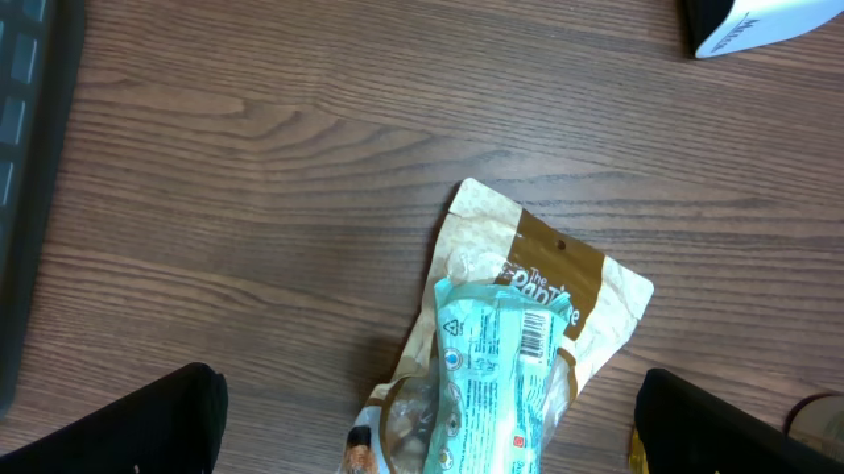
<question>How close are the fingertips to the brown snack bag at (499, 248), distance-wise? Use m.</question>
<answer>Roughly 0.175 meters</answer>
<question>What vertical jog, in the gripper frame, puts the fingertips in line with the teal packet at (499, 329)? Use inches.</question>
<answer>Down 3.2 inches</answer>
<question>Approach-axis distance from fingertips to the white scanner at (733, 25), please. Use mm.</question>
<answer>Roughly 207 millimeters</answer>
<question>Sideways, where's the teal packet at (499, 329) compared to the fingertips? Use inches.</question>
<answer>Right 1.7 inches</answer>
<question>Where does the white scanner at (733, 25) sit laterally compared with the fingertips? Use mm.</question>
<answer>Right 181 millimeters</answer>
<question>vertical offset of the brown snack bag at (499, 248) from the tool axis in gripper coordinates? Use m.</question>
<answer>Down 0.049 meters</answer>
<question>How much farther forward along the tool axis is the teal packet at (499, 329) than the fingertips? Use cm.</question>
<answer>Roughly 12.5 centimeters</answer>
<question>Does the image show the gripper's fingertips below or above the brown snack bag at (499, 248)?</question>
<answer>Below</answer>
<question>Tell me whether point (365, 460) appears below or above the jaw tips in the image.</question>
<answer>Below</answer>
